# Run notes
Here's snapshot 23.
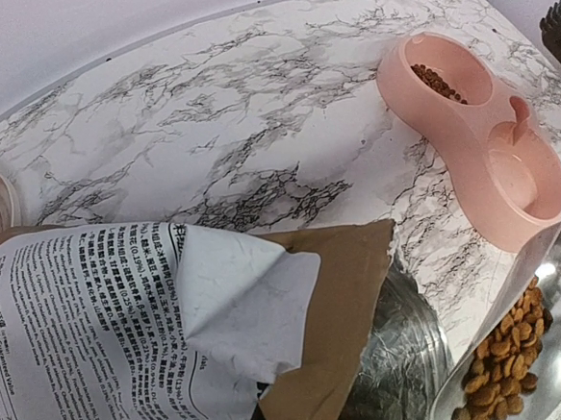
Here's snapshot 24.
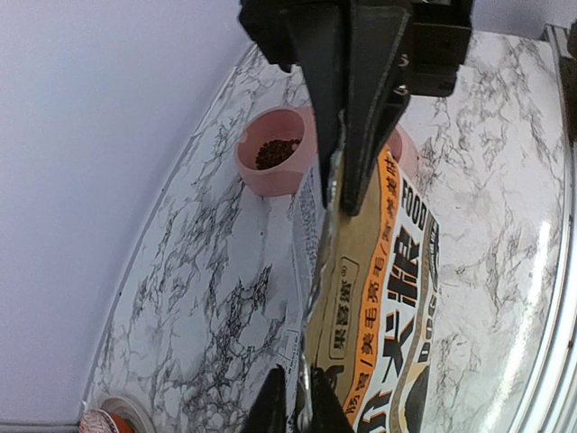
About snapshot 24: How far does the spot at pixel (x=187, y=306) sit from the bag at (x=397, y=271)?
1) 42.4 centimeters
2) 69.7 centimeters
1)
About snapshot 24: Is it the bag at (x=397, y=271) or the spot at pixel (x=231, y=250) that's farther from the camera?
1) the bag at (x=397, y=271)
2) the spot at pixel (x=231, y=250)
2)
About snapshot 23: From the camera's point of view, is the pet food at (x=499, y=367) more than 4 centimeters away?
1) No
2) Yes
2)
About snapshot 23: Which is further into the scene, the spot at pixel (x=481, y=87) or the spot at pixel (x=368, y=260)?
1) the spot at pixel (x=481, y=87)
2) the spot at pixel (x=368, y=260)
1)
